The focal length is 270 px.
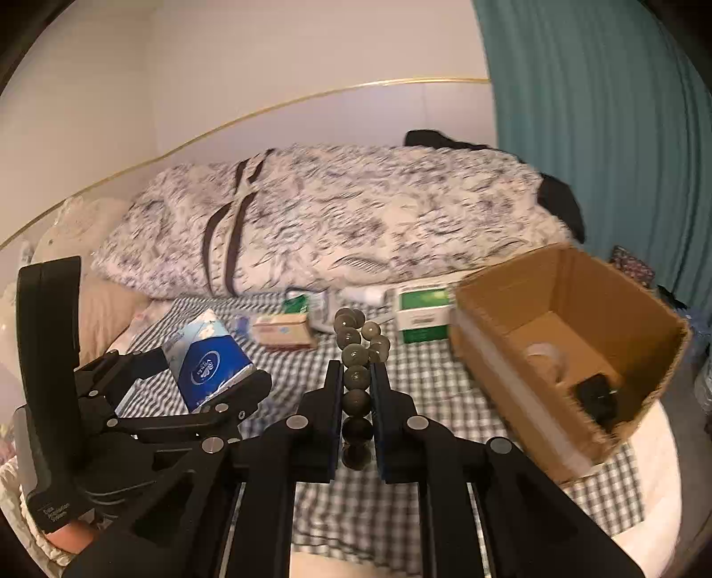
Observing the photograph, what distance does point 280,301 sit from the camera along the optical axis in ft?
2.045

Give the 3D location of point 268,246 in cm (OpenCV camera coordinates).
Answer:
(-22.2, -12.6, 65.5)

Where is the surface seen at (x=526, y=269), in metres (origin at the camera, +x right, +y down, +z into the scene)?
(0.251, -0.041, 0.344)

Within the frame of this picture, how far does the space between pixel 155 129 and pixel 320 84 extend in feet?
3.971

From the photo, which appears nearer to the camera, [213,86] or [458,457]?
[458,457]

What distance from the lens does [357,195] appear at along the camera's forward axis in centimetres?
67.3

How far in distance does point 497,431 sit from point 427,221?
0.482 m

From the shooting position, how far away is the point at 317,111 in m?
1.083

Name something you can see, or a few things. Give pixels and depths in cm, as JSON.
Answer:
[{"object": "tissue pack", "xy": [207, 362], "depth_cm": 19.8}, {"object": "beads", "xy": [356, 355], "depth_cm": 11.8}, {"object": "sheet", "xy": [400, 511], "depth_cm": 23.4}]

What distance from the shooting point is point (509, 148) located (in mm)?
1042

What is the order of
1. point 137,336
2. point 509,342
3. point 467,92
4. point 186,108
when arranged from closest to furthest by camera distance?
point 509,342
point 137,336
point 467,92
point 186,108

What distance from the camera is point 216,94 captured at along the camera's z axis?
1.069 metres

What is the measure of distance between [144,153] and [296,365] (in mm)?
1843

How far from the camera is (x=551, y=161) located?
998mm

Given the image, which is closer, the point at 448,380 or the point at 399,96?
the point at 448,380

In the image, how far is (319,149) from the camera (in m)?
0.876

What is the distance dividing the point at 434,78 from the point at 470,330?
1.198 meters

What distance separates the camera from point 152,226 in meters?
0.786
